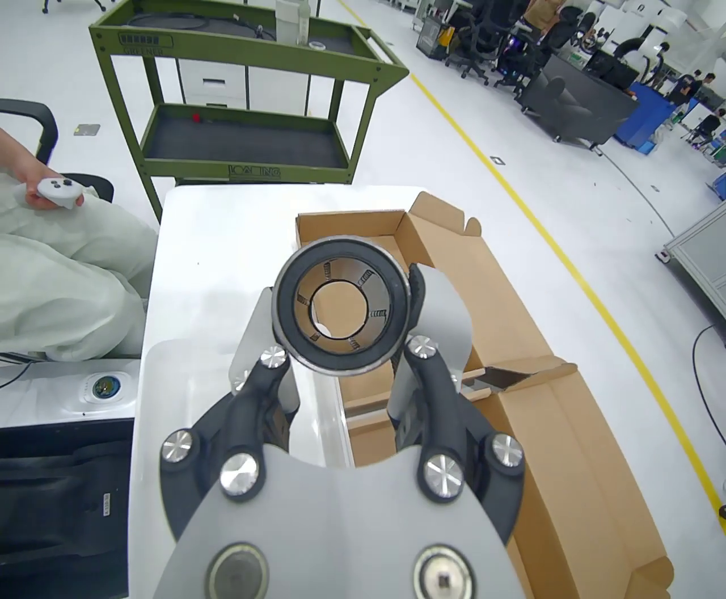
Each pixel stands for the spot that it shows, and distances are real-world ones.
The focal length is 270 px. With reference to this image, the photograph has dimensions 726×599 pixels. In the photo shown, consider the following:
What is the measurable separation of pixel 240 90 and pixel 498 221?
5.734 feet

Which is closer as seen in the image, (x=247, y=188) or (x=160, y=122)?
(x=247, y=188)

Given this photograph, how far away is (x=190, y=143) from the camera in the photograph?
2.887ft

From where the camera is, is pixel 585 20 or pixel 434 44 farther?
pixel 434 44

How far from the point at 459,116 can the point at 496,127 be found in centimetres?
41.3

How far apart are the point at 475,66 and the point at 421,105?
1.678m

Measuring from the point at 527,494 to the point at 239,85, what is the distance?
2076 mm

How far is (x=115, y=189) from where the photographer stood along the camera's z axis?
120.6 centimetres

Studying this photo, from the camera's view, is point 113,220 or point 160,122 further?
point 160,122

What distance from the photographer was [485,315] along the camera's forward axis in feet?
1.525

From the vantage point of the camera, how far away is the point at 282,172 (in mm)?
872

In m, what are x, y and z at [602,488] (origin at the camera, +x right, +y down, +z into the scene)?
(0.400, 0.322, 0.394)

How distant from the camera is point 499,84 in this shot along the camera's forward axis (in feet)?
11.105

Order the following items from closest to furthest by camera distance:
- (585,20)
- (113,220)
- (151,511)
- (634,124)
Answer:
(151,511) < (113,220) < (585,20) < (634,124)

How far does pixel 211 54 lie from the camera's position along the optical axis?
58.6 centimetres

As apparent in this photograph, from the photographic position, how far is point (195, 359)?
0.369 metres

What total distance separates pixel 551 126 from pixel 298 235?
3.879 m

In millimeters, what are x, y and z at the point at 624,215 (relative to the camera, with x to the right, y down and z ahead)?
(2419, -647, 2263)

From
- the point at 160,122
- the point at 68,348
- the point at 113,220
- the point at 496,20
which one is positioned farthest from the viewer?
the point at 496,20

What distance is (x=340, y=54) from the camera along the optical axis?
638 mm

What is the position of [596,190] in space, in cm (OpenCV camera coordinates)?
(225.7, -91.1, 238.5)

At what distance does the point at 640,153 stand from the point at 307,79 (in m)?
4.807

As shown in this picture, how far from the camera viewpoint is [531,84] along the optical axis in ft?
9.629
